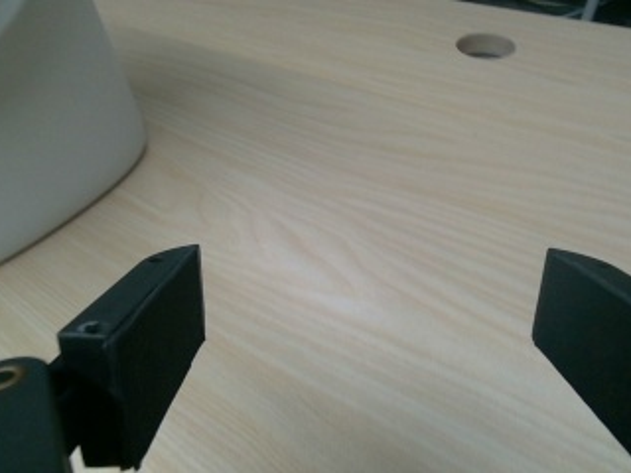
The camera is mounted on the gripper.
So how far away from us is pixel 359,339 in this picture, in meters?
Somewhere near 0.193 meters.
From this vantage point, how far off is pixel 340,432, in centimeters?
About 16.8 centimeters.
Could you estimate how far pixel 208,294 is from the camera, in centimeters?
21.6 centimeters from the camera.
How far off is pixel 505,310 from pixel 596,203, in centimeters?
Roughly 9.4 centimeters in a straight line.
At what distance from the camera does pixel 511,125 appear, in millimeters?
It's roughly 287 millimeters from the lens.
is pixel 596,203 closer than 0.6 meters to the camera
Yep.
